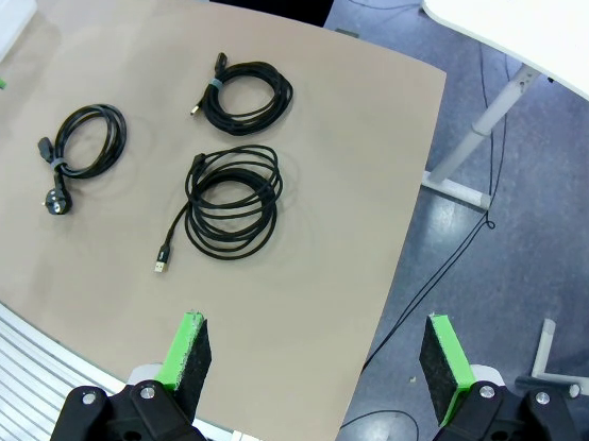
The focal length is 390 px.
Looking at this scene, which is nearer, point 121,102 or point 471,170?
point 121,102

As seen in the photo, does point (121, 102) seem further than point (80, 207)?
Yes

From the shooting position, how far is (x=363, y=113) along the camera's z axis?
21.17 inches

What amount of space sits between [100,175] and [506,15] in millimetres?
813

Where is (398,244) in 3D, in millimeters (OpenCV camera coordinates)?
(134, 32, 484)

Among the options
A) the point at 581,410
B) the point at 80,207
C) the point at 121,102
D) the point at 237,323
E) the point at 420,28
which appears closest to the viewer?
the point at 237,323

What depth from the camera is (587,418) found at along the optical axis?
119.8cm

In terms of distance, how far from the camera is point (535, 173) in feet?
4.920

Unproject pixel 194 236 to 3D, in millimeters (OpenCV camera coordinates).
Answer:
(-130, 20, 486)

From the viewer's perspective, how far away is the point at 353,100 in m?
0.544

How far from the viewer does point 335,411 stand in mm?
427

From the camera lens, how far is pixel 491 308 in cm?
134.3

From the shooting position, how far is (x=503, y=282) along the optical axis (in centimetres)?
137.0

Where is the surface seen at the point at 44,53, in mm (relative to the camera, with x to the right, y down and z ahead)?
(-482, -321, 577)

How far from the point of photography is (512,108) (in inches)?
62.72

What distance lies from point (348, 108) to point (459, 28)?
318 mm

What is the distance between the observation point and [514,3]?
2.107 ft

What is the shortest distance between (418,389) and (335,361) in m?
1.023

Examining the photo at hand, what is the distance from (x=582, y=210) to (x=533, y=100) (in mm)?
604

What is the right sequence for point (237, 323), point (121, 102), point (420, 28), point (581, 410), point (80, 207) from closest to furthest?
point (237, 323) < point (80, 207) < point (121, 102) < point (581, 410) < point (420, 28)

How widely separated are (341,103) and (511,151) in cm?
135.3

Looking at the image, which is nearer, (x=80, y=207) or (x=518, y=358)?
(x=80, y=207)

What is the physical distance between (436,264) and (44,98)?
135.2cm
